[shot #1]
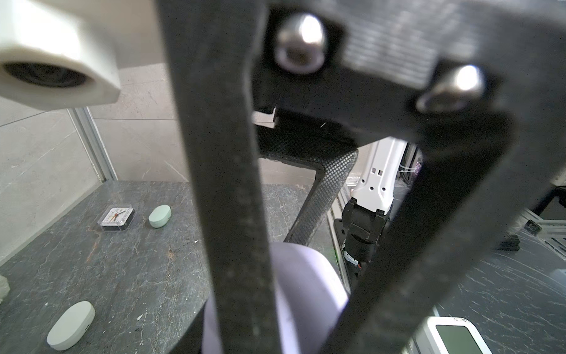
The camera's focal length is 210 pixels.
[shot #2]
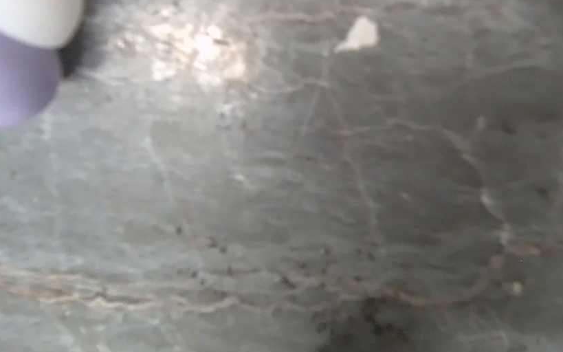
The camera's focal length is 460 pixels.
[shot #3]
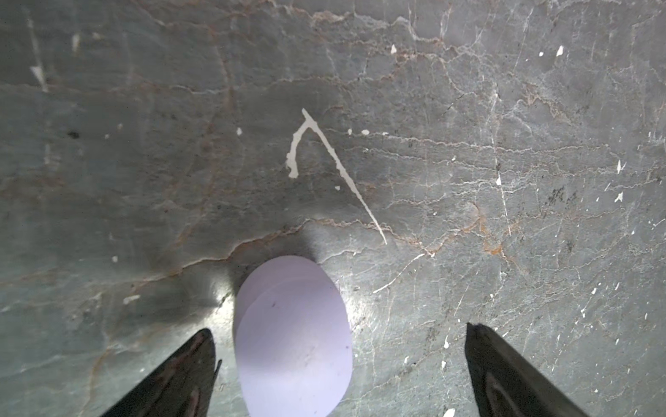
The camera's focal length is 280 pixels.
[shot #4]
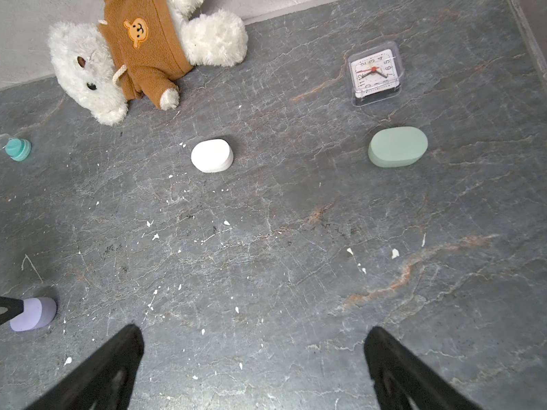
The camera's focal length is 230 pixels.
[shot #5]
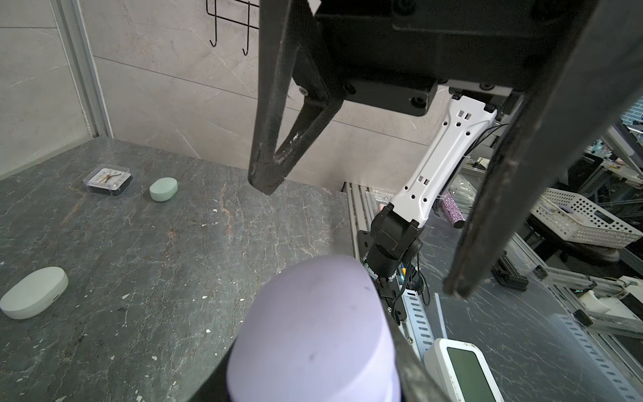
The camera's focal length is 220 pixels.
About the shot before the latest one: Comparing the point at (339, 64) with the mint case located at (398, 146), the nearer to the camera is the mint case located at (398, 146).
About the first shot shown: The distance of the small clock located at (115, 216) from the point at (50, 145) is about 26.7 cm.
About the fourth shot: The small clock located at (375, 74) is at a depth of 31.3 cm.
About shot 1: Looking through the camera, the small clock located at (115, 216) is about 52.3 cm away.
